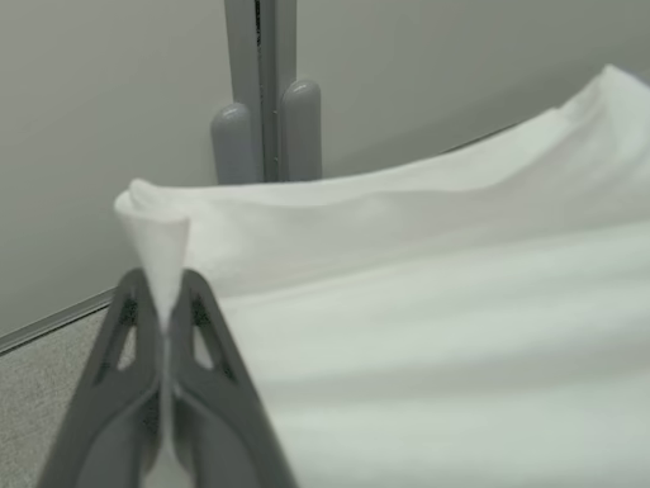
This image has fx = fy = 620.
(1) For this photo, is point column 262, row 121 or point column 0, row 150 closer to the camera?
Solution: Point column 0, row 150 is closer.
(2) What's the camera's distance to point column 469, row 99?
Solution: I'd say 71.4 cm.
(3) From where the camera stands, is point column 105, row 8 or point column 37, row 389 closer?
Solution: Point column 37, row 389 is nearer the lens.
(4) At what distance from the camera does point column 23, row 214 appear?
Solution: I'd estimate 49.4 cm.
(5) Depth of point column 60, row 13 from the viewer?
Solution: Its depth is about 42.1 cm.
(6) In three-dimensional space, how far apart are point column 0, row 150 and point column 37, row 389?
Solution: It's about 30.2 cm.
